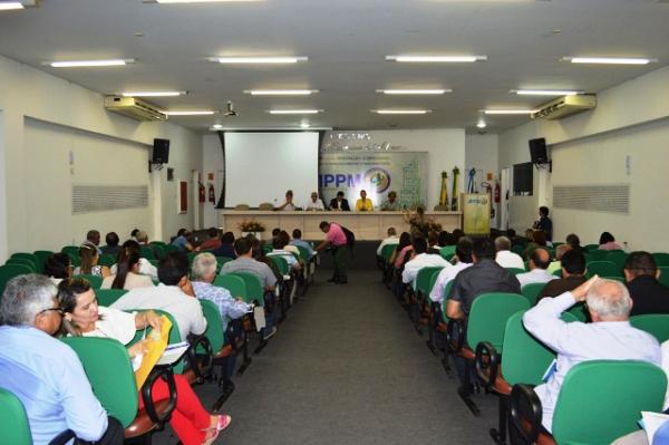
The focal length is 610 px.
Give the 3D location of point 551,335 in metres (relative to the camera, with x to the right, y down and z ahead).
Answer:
(1.02, 0.53, 2.86)

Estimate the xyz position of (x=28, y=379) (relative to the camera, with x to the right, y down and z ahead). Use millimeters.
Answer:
(-1129, 580, 2240)

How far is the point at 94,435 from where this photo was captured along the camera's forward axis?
2.35m

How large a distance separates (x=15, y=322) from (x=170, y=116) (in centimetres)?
1423

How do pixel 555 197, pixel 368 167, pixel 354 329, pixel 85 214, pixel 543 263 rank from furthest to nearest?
pixel 368 167
pixel 555 197
pixel 85 214
pixel 354 329
pixel 543 263

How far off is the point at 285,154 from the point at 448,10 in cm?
1190

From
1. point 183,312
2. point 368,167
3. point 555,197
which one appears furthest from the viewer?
point 368,167

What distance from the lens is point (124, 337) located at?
10.8 feet

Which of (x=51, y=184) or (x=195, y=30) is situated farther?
(x=51, y=184)

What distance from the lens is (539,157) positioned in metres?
15.5

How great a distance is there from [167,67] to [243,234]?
5.71m

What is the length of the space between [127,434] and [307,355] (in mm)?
3209

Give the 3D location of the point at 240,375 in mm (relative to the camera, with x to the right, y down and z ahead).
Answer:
(-832, 1349, 5363)

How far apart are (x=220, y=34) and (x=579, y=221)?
962cm

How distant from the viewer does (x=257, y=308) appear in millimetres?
5504

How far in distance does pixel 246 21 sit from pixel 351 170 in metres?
11.9

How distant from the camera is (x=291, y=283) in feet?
27.7

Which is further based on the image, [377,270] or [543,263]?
[377,270]

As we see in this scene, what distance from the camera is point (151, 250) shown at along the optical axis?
8547mm

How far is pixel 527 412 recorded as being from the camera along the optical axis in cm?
287

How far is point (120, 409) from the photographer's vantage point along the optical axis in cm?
280

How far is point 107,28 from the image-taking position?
736 centimetres

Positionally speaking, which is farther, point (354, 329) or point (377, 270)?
point (377, 270)
